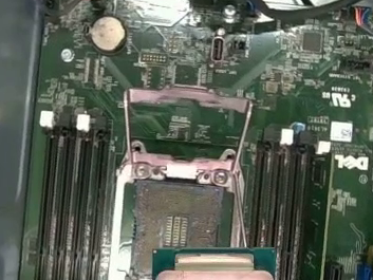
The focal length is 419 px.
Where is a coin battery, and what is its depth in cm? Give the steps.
Location: (107, 34)
Edge pixels: (94, 20), (122, 48)
Apparent span = √((122 − 94)² + (48 − 20)²) = 40 px
Real span ≈ 2.3 cm
Depth = focal length × real span ÷ apparent span = 419 × 2.3 ÷ 40 = 24.1 cm
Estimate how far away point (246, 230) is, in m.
0.25
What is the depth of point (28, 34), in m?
0.24
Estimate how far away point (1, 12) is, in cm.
20.0
